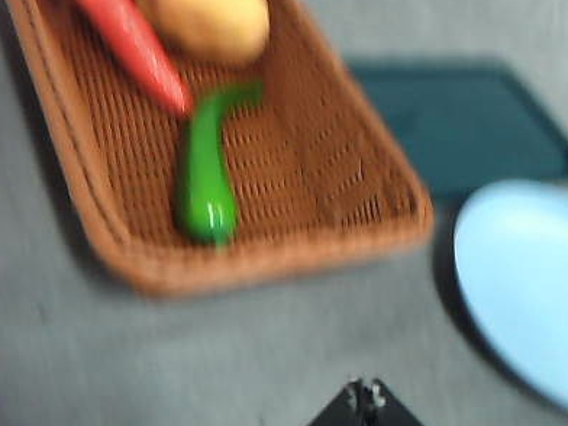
- To move the pepper at pixel (206, 167) onto the spot of the carrot by the shortest path, which way does it go in the image, left or right?
- Left.
- If this image were projected onto a thin translucent screen, which side of the fruit at pixel (203, 6) would the carrot seem to be on, right or left, to someone standing beside the projector?
- Left.
- Were the photo printed and hung upside down on a wall, which of the pepper at pixel (206, 167) or the carrot would be seen nearer the floor?
- The carrot.
